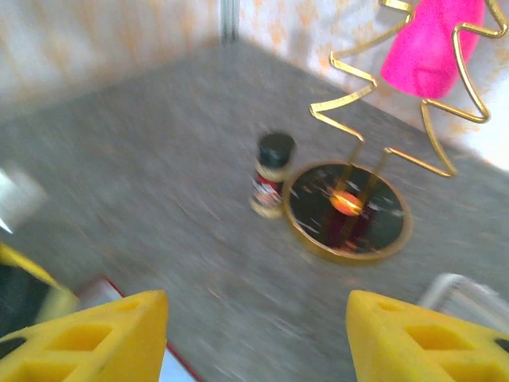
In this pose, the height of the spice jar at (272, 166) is 103 millimeters.
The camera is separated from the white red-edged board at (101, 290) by 311 millimeters.
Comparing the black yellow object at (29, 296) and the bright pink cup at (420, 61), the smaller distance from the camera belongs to the black yellow object.
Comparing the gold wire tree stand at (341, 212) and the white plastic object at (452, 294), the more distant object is the gold wire tree stand.
